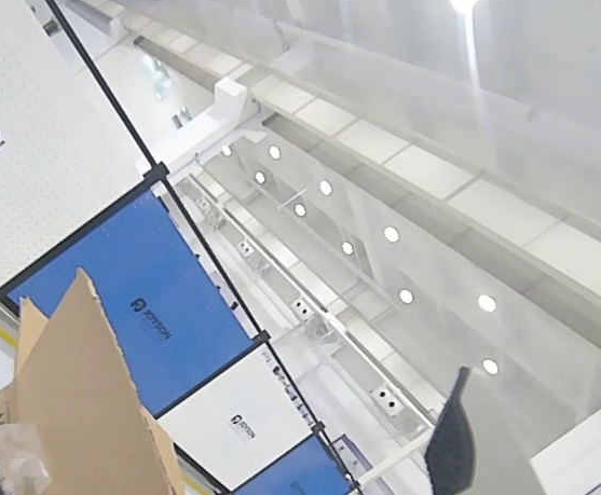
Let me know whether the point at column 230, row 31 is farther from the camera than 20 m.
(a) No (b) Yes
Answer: (a) No
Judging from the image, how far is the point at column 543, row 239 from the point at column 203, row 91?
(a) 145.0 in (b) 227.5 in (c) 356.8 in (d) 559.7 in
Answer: (b) 227.5 in
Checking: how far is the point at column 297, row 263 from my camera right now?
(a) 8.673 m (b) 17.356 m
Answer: (a) 8.673 m
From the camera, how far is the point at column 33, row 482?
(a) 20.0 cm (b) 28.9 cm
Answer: (b) 28.9 cm
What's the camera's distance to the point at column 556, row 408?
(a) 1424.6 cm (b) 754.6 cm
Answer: (b) 754.6 cm
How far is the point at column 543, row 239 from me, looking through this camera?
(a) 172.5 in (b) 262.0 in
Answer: (b) 262.0 in
